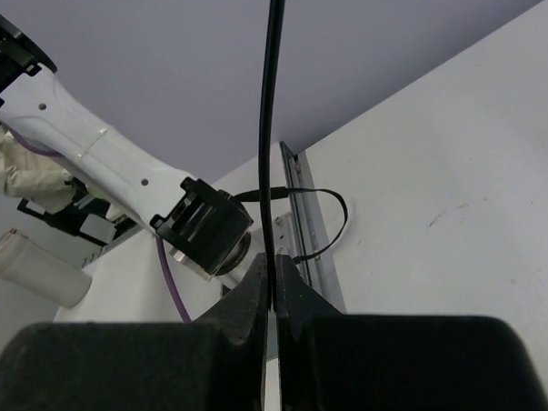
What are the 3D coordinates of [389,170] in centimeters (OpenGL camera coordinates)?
(14.7, 4.4, -45.5)

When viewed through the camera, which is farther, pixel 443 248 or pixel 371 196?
pixel 371 196

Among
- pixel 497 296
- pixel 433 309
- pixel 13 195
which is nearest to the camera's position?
pixel 497 296

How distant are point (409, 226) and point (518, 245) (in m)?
0.103

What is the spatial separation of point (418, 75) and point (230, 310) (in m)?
0.596

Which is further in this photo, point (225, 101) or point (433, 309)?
point (225, 101)

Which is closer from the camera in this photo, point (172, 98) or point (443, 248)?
point (443, 248)

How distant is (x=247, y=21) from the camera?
519mm

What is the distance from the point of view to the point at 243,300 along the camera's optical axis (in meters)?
0.098

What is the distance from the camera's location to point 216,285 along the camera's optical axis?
509 millimetres

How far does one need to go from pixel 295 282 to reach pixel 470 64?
0.511 metres

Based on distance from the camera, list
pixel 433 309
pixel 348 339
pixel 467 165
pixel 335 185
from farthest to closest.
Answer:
pixel 335 185 > pixel 467 165 > pixel 433 309 > pixel 348 339

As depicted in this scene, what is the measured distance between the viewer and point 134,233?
0.802 meters

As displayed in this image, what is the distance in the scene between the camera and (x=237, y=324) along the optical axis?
8.0cm

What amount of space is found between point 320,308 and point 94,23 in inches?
22.57

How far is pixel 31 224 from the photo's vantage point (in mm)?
1771

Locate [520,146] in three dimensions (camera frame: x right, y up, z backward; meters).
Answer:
(0.253, 0.060, -0.363)

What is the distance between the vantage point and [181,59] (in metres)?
0.547

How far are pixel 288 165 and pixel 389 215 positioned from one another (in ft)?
0.785

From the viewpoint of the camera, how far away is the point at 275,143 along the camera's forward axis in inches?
25.51

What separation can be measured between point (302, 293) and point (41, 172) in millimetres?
1583

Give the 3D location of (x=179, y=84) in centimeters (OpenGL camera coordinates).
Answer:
(-15.1, 19.4, -57.2)

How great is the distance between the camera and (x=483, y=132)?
0.402 m
